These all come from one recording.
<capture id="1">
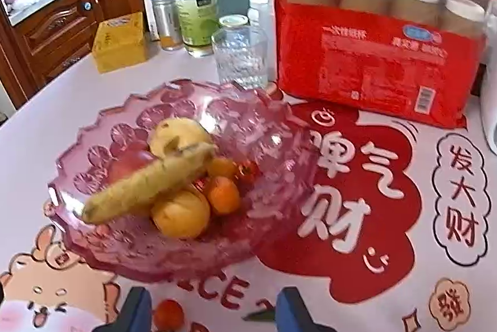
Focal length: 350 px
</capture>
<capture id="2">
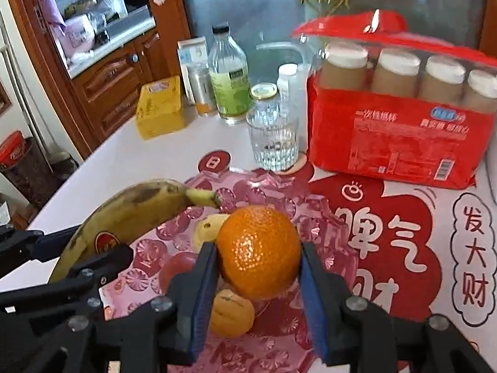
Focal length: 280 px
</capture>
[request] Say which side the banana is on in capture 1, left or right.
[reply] left
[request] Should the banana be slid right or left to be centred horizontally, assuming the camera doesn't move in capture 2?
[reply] right
